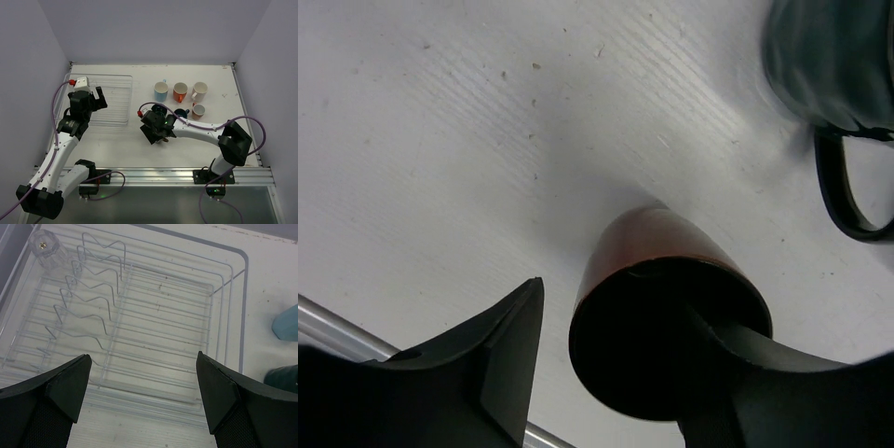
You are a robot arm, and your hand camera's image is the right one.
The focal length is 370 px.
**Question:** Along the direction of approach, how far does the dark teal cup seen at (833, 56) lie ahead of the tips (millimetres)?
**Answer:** 29

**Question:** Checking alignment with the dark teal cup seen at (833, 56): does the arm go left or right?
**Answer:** right

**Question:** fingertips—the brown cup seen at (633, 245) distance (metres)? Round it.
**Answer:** 0.03

